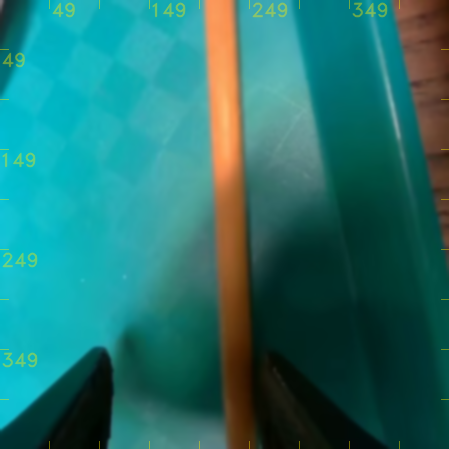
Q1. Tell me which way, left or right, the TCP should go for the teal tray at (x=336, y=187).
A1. right

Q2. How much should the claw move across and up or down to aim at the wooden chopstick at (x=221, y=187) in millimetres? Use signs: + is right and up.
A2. (10, 37)

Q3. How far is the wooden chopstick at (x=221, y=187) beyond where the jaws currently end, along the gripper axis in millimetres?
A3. 23

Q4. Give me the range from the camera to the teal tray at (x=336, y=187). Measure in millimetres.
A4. 93

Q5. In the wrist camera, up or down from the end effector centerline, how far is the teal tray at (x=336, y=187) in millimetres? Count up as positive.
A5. 40

